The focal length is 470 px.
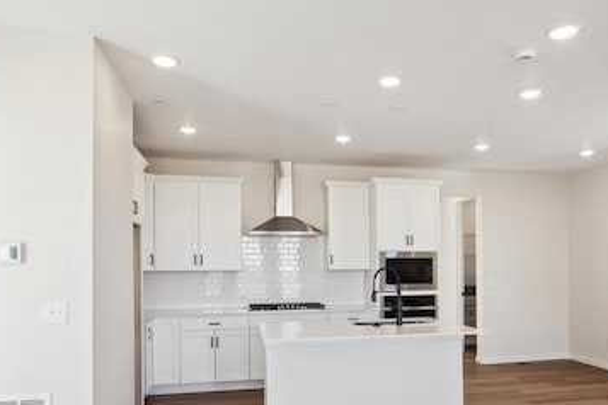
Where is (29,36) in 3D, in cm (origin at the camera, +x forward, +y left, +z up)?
(271, 145, 86)

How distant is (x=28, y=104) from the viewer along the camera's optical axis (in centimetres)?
266

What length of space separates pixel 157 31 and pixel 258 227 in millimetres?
3083

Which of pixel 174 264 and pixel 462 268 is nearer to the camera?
pixel 174 264

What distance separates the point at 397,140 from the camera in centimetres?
491

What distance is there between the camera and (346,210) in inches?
226

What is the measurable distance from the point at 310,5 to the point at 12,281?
2081 millimetres

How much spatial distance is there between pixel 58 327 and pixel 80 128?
3.53 ft

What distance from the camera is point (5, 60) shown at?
2677mm

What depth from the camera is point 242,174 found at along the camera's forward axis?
592 centimetres

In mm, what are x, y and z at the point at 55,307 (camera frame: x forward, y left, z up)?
(2542, 1314, -569)

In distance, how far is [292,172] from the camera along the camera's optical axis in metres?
5.88

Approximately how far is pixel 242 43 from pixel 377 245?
11.0ft

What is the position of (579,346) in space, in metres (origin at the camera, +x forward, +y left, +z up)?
(6.06, -3.82, -1.99)

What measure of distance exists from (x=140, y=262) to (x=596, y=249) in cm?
566

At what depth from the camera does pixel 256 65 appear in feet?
10.2

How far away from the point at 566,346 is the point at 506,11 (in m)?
5.61

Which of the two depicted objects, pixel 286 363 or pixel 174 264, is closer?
pixel 286 363

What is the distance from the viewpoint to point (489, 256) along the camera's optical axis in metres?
6.26

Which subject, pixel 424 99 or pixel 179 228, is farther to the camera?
pixel 179 228

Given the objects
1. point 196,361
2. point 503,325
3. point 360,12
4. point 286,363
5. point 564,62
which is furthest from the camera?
point 503,325

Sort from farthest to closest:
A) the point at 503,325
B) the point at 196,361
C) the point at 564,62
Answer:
the point at 503,325
the point at 196,361
the point at 564,62

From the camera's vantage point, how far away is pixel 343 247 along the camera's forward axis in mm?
5682
